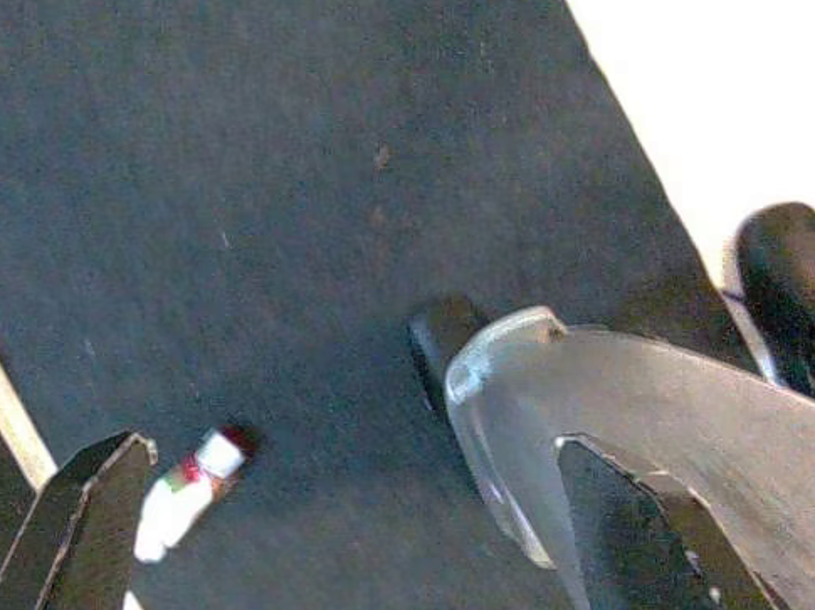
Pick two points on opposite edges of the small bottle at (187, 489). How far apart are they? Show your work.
Physical span ≈ 5.0 cm
Edges: (169, 471), (206, 508)
Span in pixels = √((206 - 169)² + (508 - 471)²) = 52 px
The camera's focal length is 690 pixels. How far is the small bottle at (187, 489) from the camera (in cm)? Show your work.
Depth = focal length × physical span / span in pixels = 690 × 5.0 / 52 = 66.3 cm
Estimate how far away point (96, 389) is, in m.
0.670
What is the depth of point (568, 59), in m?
0.596
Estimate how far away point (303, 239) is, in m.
0.631
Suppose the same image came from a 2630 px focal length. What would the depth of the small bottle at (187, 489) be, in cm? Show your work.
Depth = focal length × physical span / span in pixels = 2630 × 5.0 / 52 = 252.9 cm
